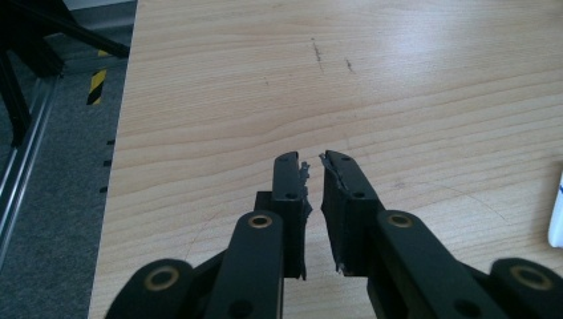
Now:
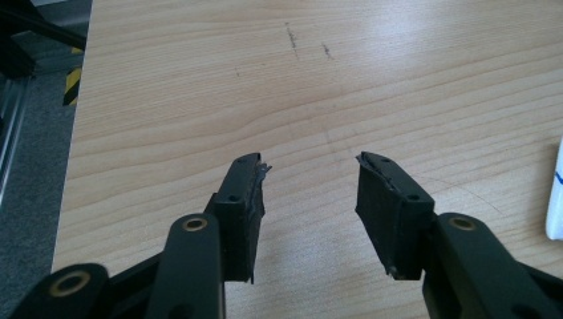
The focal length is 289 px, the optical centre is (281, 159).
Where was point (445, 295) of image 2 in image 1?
on the gripper
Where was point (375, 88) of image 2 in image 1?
[393, 101]
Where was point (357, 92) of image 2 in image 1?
[377, 104]
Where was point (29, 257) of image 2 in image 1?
[47, 247]
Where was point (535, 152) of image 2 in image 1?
[542, 167]
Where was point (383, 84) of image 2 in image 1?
[400, 98]
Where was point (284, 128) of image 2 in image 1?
[308, 134]
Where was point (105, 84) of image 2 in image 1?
[147, 86]
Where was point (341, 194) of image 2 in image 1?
hidden
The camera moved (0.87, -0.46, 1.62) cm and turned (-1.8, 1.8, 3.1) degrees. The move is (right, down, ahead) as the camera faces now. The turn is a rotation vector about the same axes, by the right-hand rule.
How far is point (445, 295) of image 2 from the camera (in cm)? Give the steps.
In image 1: it moves with the camera, so can't triangulate
Depth by eye ≈ 6.4 cm
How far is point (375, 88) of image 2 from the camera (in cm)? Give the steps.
In image 1: (393, 101)
Lens distortion: small
Without the rotation = (393, 101) rotated by (1.8, -1.8, -3.1) degrees = (380, 86)
Shift in x = 380 - 375 = 5 px, too small to triangulate
Depth by eye ≈ 18.1 cm
